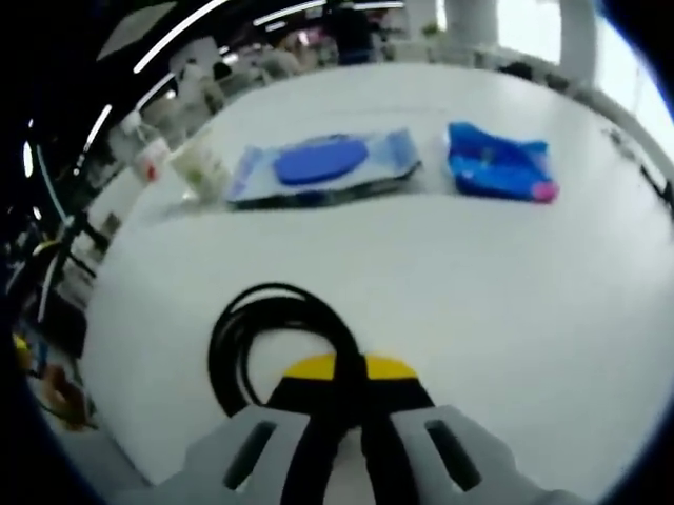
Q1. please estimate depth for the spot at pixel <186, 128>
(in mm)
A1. Approximately 1930 millimeters.

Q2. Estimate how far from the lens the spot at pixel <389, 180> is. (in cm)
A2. I'd say 18 centimeters.

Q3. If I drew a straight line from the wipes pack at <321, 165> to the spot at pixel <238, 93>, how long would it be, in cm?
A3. About 276 centimeters, straight-line.

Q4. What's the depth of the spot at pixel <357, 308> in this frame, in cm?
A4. I'd say 14 centimeters.

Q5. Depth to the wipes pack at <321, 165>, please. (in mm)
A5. About 214 millimeters from the camera.

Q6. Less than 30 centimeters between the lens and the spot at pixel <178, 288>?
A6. yes

